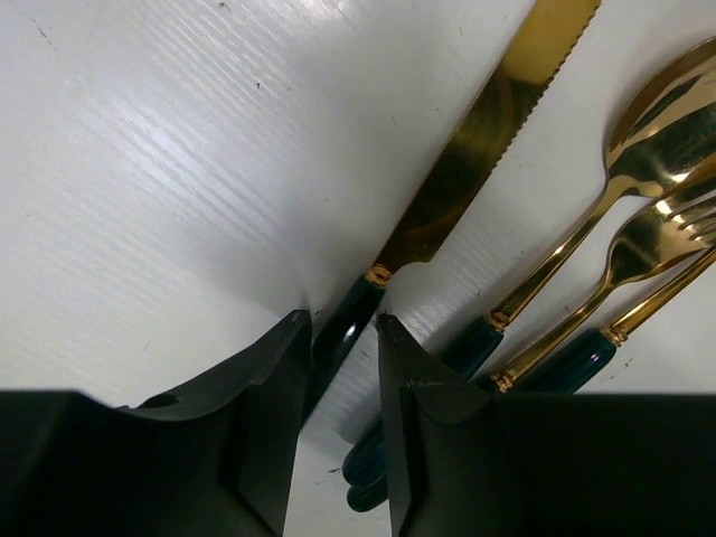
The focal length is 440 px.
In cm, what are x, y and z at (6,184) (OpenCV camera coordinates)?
(-10.6, -2.7, 13.1)

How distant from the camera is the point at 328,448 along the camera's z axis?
0.178 metres

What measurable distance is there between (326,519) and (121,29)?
201 mm

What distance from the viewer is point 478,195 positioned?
5.11 inches

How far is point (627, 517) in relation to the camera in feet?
0.093

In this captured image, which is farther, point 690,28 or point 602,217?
point 602,217

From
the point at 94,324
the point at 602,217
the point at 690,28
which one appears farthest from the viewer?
the point at 94,324

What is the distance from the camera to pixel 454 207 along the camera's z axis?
13.2cm

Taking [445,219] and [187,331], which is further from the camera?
[187,331]

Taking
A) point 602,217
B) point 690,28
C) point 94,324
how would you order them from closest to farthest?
point 690,28 → point 602,217 → point 94,324

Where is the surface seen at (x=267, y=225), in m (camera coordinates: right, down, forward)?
(-0.028, -0.014, 0.135)

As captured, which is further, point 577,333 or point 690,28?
point 577,333

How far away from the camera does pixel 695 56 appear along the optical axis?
0.361ft

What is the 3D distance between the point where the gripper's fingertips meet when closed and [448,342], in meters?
0.039

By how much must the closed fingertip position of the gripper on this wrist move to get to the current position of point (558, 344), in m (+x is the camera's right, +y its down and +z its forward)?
(0.076, 0.008, 0.002)

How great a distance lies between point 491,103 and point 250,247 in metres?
0.082

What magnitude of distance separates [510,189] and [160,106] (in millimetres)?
102

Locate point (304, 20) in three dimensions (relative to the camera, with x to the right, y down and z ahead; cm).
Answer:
(-1.3, -6.4, 11.0)

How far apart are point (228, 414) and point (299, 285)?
0.082 meters

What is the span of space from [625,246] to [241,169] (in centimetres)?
11.9

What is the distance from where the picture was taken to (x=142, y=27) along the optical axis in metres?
0.112

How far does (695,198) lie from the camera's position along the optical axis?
0.124 m

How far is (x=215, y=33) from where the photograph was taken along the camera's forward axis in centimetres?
11.2

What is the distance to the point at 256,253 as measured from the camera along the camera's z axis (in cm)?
14.0

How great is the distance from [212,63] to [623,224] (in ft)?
0.418

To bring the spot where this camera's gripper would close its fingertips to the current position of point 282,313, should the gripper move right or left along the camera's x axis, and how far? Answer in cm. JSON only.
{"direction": "left", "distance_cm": 2.0}

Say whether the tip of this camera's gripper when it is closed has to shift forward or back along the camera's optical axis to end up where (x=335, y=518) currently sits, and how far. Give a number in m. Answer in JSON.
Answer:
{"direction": "forward", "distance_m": 0.049}
